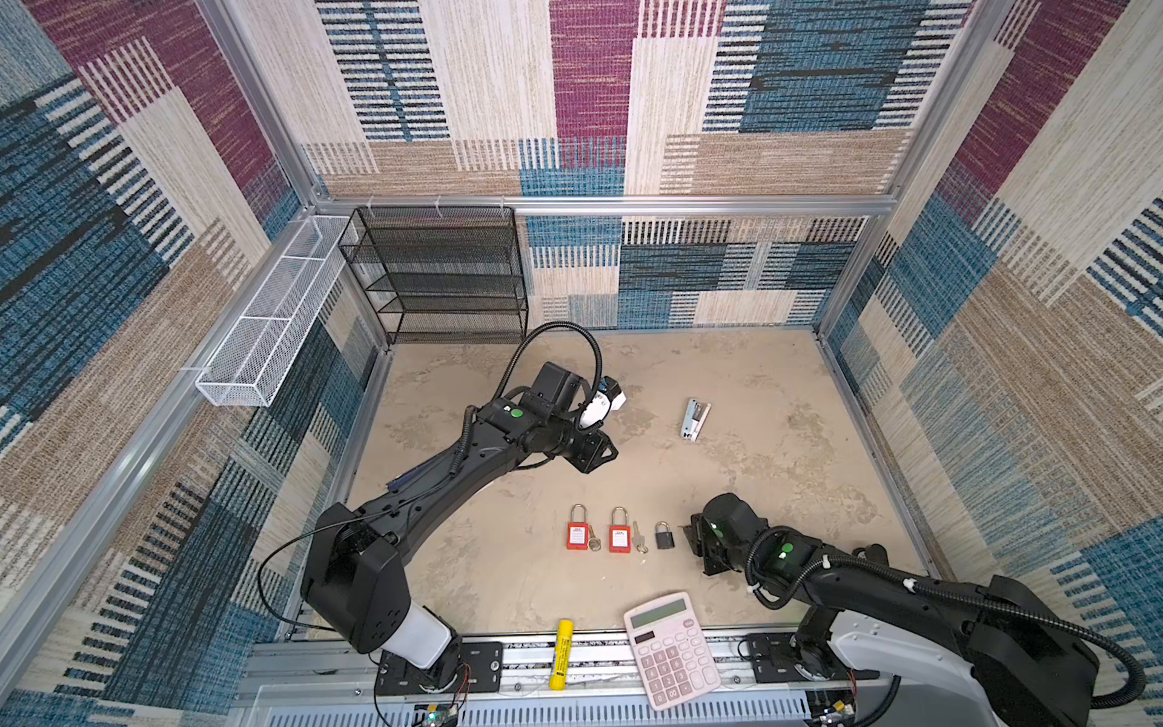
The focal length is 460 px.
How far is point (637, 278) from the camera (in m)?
1.16
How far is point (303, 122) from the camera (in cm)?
84.6
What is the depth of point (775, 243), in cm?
109.7
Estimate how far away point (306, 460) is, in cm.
91.8
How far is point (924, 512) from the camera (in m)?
0.92
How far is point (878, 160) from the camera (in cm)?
93.9
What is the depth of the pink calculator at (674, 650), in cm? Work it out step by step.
Physical size ≈ 11.2 cm
Opposite edges: (641, 661), (706, 639)
Apparent size = √((706 - 641)² + (661 - 639)²) = 69 px
Distance from the camera = focal length · physical size / apparent size = 460 · 11.2 / 69 = 74.7 cm
